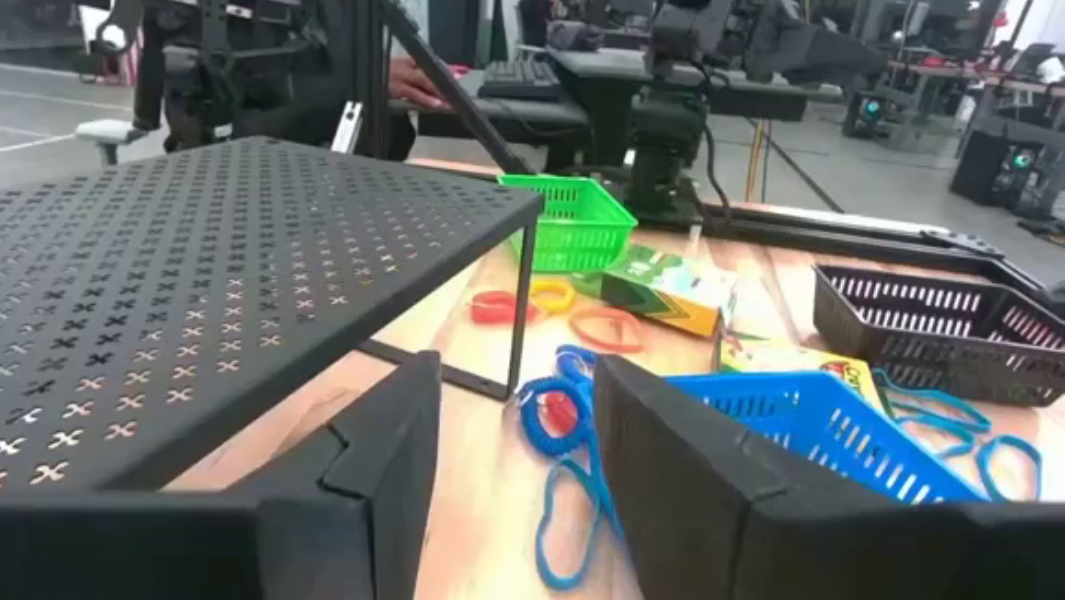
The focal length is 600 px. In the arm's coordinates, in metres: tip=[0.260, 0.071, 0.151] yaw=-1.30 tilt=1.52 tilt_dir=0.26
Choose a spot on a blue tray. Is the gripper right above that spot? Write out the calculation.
Blue tray: at (826, 424)
Going straight down, the gripper lands at: (510, 513)
Offset right in the image ≈ 0.194 m
Offset up in the image ≈ 0.173 m
Image right, in the arm's axes = (cos(yaw), sin(yaw)) = (cos(-1.30), sin(-1.30)) = (0.267, -0.964)
Image up, in the arm's axes = (-sin(yaw), cos(yaw)) = (0.964, 0.267)
Move = offset right × image right + offset up × image up = 0.194 × (0.267, -0.964) + 0.173 × (0.964, 0.267) = (0.219, -0.141) m
Target = tip + move = (0.260, 0.071) + (0.219, -0.141) = (0.479, -0.070) m
Distance to move = √(0.219² + (-0.141)²) = 0.260 m
Lined up (within 0.02 m)? 0.260 ≥ 0.02, so no
